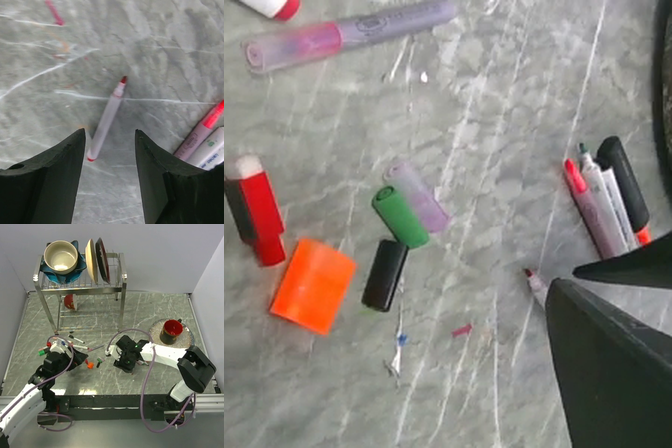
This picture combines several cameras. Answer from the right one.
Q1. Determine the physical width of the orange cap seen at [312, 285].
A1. Approx. 25 millimeters.

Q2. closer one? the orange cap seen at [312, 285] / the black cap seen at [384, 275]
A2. The orange cap.

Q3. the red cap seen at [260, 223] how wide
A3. Approx. 16 millimeters.

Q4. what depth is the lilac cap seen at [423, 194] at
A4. Approx. 268 millimeters.

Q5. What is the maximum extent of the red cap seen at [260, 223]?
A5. Approx. 41 millimeters.

